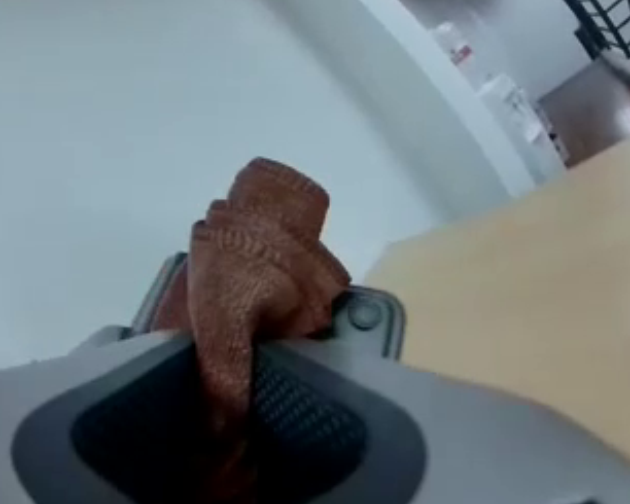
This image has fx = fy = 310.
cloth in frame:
yes
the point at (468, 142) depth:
116.7cm
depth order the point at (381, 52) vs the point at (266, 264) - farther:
the point at (381, 52)
